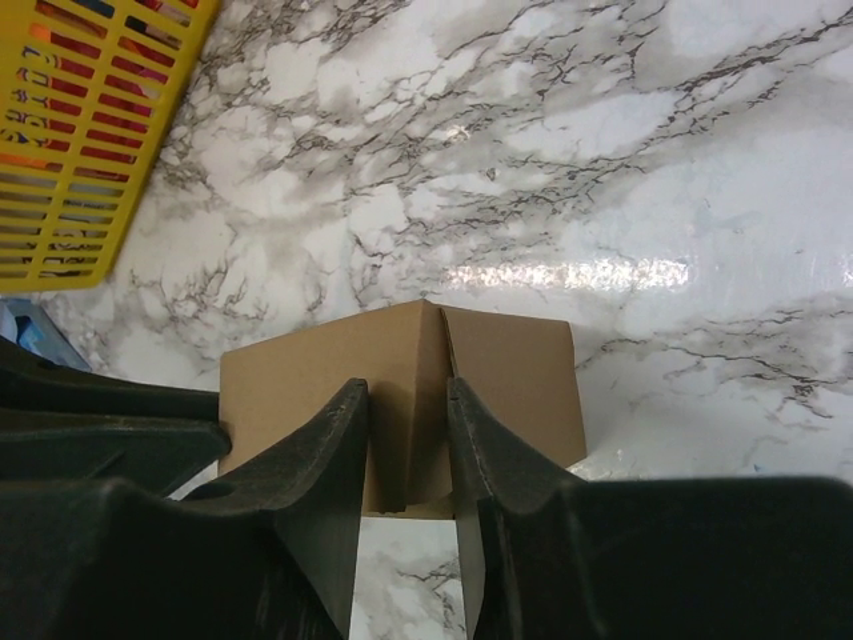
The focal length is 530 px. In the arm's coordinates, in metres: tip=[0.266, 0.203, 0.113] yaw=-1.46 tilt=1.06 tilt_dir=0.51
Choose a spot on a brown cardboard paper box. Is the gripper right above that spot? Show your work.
Brown cardboard paper box: at (407, 347)
Spot straight below the gripper: (408, 391)
Offset right in the image ≈ 0.001 m
Offset up in the image ≈ 0.013 m
Image right, in the arm's axes = (cos(yaw), sin(yaw)) = (cos(-1.46), sin(-1.46)) = (0.111, -0.994)
Image up, in the arm's axes = (-sin(yaw), cos(yaw)) = (0.994, 0.111)
Move = offset right × image right + offset up × image up = 0.001 × (0.111, -0.994) + 0.013 × (0.994, 0.111) = (0.013, 0.000) m
New position = tip + move = (0.266, 0.203) + (0.013, 0.000) = (0.279, 0.203) m
Distance to move = √(0.013² + 0.000²) = 0.013 m
Lined up (within 0.02 m)? 0.013 < 0.02, so yes
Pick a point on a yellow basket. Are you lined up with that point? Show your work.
Yellow basket: at (93, 70)
Spot straight below the gripper: (408, 391)
Offset right in the image ≈ -0.301 m
Offset up in the image ≈ 0.213 m
Image right, in the arm's axes = (cos(yaw), sin(yaw)) = (cos(-1.46), sin(-1.46)) = (0.111, -0.994)
Image up, in the arm's axes = (-sin(yaw), cos(yaw)) = (0.994, 0.111)
Move = offset right × image right + offset up × image up = -0.301 × (0.111, -0.994) + 0.213 × (0.994, 0.111) = (0.178, 0.323) m
New position = tip + move = (0.266, 0.203) + (0.178, 0.323) = (0.444, 0.526) m
Distance to move = √(0.178² + 0.323²) = 0.369 m
Lined up (within 0.02 m)? 0.369 ≥ 0.02, so no
